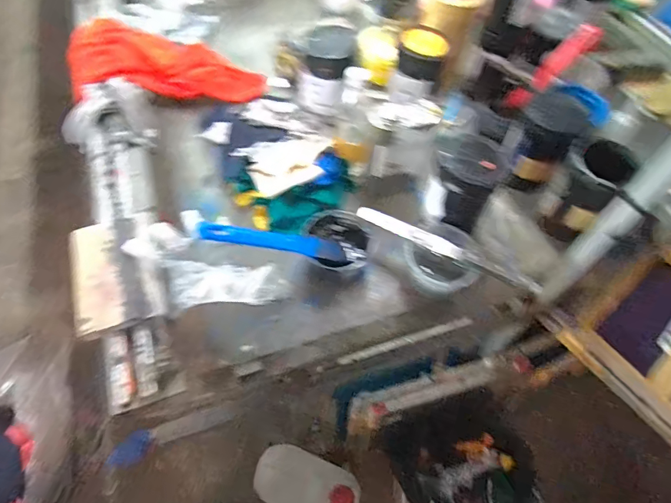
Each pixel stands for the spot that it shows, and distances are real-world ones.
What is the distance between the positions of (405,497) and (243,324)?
28.19 inches

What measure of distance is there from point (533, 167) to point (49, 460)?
1348 mm

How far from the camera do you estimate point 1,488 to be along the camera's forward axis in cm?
105.5

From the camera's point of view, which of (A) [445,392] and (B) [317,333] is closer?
(B) [317,333]

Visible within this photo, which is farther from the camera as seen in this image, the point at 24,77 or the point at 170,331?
the point at 24,77

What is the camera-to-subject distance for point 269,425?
1.319m

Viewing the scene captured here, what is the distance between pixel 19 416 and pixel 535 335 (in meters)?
1.392

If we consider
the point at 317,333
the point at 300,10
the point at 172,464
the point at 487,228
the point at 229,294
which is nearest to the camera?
the point at 229,294

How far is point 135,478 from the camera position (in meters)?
1.236

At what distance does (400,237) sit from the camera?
0.700 meters

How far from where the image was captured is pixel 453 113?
35.15 inches

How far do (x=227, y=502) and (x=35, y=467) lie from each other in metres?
0.512

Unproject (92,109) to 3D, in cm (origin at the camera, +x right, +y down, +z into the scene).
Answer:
(-47.1, -27.6, 84.0)

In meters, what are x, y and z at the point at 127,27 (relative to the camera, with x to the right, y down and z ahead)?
(-0.451, -0.486, 0.939)

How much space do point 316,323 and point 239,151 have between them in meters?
0.358

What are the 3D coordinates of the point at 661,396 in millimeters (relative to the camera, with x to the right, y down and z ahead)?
(606, 271, 804)

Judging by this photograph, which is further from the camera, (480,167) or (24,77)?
(24,77)

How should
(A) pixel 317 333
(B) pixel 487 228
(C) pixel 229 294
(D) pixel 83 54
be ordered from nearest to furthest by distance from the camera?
(C) pixel 229 294, (A) pixel 317 333, (B) pixel 487 228, (D) pixel 83 54

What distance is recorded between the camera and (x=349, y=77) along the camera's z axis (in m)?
0.706

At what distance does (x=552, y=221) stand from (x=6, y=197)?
5.892ft

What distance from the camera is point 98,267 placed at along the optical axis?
661 millimetres

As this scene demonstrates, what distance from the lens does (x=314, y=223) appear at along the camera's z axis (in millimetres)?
702

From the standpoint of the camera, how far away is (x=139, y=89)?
868 millimetres
